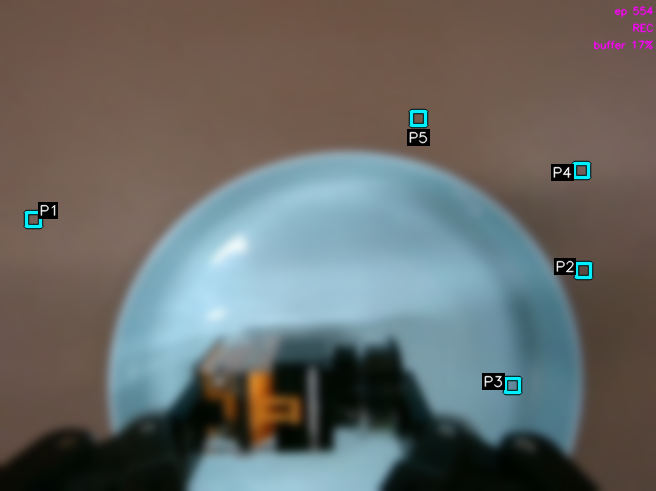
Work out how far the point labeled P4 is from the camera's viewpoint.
About 17.3 cm.
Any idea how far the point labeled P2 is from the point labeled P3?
About 6.1 cm.
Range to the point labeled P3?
About 16.8 cm.
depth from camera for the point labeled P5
About 17.0 cm.
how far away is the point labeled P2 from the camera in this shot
About 17.5 cm.
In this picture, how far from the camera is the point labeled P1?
About 16.6 cm.
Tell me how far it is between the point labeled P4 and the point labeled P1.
About 23.7 cm.
